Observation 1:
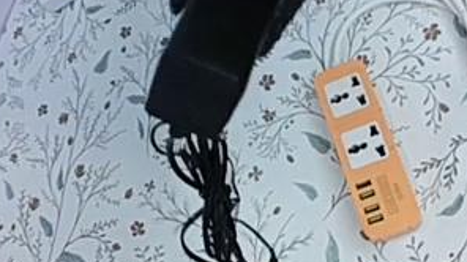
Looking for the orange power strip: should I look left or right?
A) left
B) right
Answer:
B
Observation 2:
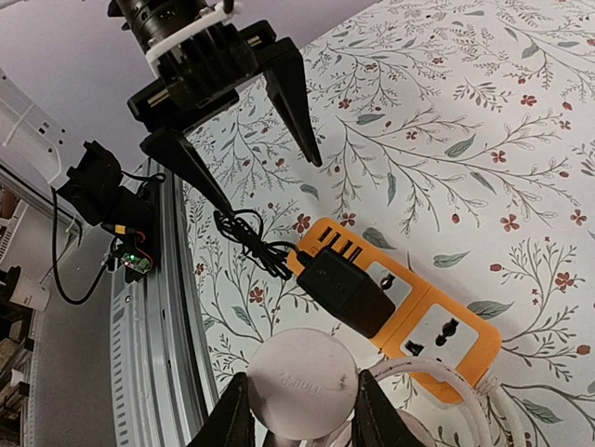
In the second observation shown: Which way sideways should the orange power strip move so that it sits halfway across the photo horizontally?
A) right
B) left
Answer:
B
